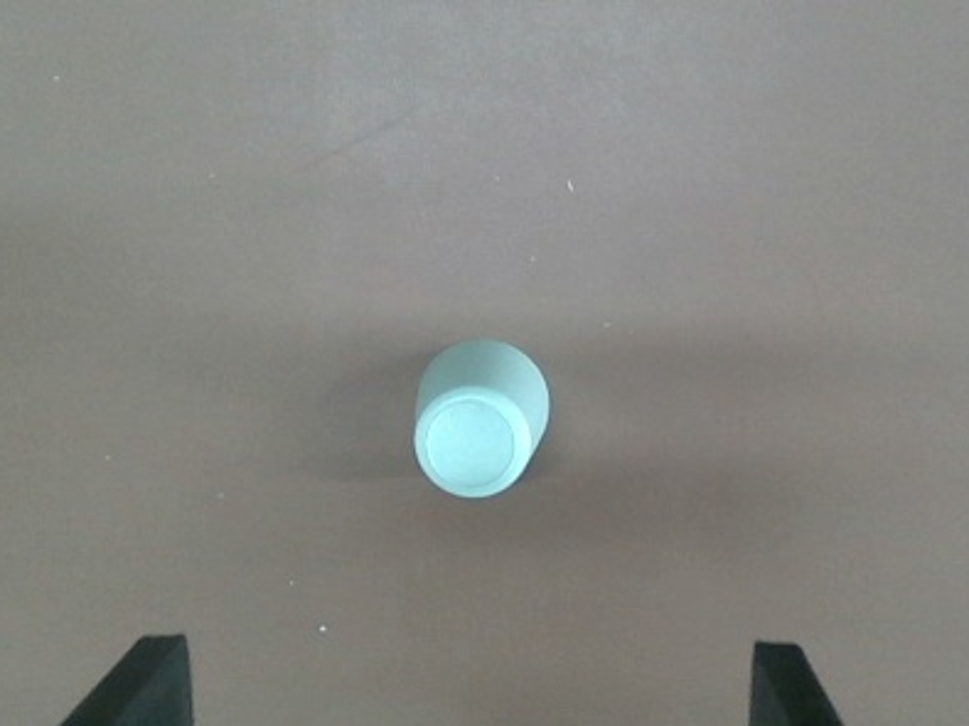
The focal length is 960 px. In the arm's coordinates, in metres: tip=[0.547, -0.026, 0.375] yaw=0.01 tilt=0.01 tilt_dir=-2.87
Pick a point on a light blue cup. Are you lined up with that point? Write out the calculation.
Light blue cup: pixel (480, 390)
Where the gripper would land: (525, 345)
Offset right in the image ~ -0.021 m
Offset up in the image ~ -0.011 m
Image right, in the arm's axes = (cos(yaw), sin(yaw)) = (cos(0.01), sin(0.01)) = (1.000, 0.010)
Image up, in the arm's axes = (-sin(yaw), cos(yaw)) = (-0.010, 1.000)
Move = offset right * image right + offset up * image up = -0.021 * (1.000, 0.010) + (-0.011) * (-0.010, 1.000) = (-0.021, -0.011) m
Target = tip + move = (0.547, -0.026) + (-0.021, -0.011) = (0.526, -0.037) m
Length of the move = sqrt((-0.021)**2 + (-0.011)**2) = 0.024 m
Lined up (within 0.02 m)? 0.024 >= 0.02, so no
